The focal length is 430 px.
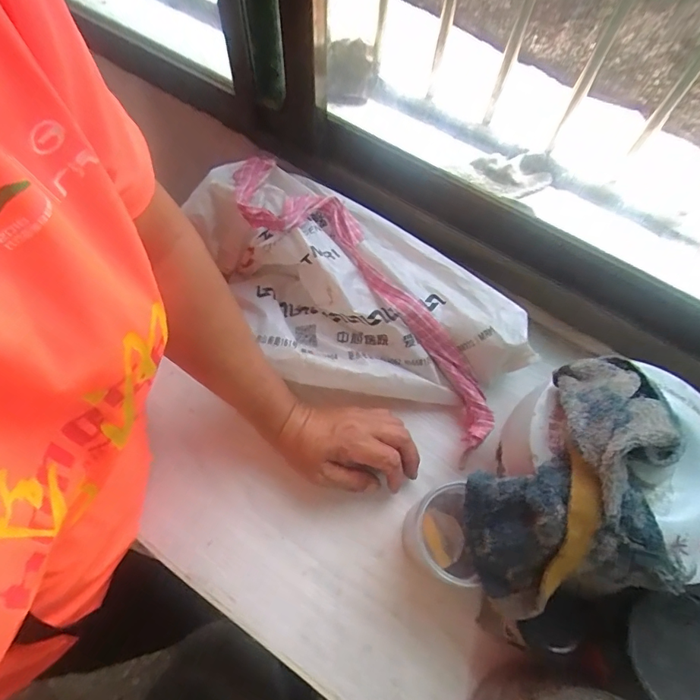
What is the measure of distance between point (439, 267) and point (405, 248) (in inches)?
1.86

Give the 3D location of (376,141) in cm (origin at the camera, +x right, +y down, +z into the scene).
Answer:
(3.5, -26.7, 55.5)

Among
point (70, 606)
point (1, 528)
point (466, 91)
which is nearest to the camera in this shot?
point (1, 528)

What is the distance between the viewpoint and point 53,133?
19.3 centimetres

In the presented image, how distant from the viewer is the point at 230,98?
1.880 ft

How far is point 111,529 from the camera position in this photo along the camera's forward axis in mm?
371

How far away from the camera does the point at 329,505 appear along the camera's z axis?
17.73 inches

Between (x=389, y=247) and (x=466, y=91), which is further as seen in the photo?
(x=466, y=91)

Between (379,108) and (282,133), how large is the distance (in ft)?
0.66

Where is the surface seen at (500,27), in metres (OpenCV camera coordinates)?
(0.191, -0.407, 0.547)

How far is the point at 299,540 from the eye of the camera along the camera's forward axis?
440 mm

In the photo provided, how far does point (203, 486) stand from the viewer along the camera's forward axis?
45.7 cm

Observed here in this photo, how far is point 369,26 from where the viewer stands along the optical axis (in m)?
0.62

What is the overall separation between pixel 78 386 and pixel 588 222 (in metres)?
0.66

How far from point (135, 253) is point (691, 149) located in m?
0.65

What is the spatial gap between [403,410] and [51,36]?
0.42 metres

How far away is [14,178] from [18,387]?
90 mm

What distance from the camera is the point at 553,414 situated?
1.178 ft

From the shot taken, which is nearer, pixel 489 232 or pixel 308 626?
pixel 308 626

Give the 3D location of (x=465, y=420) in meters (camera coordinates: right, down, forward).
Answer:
(0.131, 0.081, 0.493)

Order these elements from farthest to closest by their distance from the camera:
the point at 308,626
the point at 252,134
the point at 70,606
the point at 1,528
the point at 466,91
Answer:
the point at 466,91, the point at 252,134, the point at 308,626, the point at 70,606, the point at 1,528

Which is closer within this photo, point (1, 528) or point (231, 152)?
point (1, 528)

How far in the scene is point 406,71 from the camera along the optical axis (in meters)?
0.65
